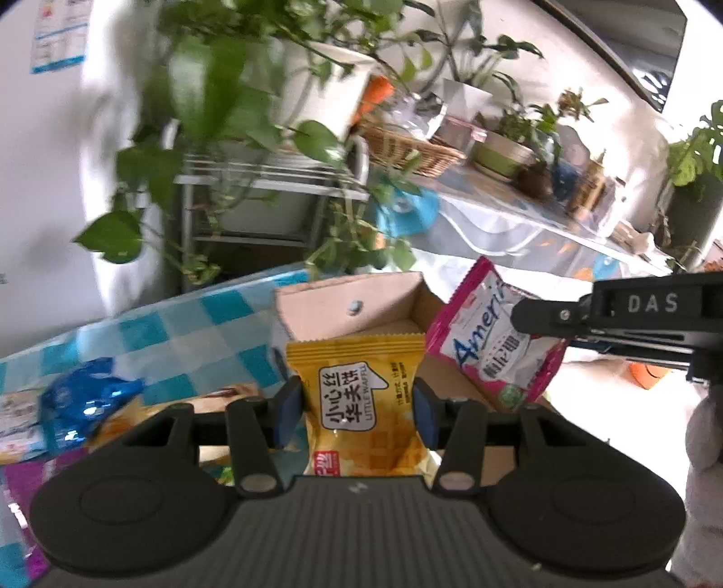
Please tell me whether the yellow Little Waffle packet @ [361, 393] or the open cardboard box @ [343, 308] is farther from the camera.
open cardboard box
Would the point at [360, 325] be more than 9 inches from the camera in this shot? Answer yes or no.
yes
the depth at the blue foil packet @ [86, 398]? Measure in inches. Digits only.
7.3
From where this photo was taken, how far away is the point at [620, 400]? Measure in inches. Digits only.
34.5
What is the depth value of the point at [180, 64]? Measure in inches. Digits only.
6.5
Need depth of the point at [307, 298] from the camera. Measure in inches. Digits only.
12.3
